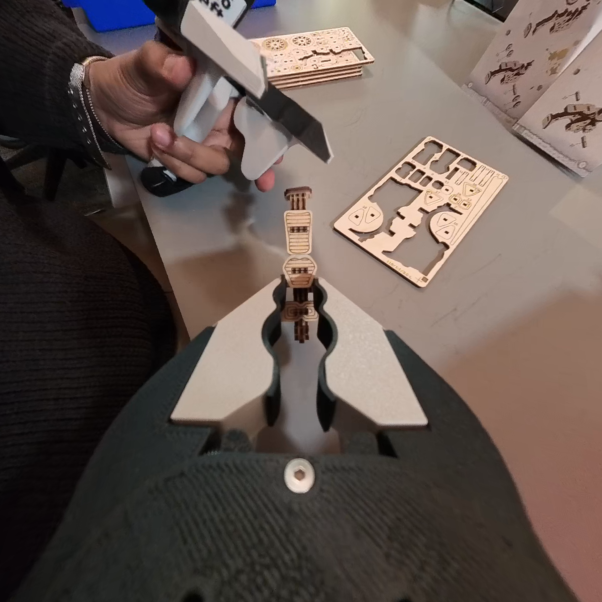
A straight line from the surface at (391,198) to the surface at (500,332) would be 144 mm long.
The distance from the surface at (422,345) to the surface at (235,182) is 217 mm.
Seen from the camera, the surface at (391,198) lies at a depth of 237 mm.
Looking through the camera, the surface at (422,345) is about 179 mm away.
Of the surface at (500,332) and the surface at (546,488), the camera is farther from the surface at (500,332).
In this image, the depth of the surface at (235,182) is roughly 241 mm.
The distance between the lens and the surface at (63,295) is 159 mm.
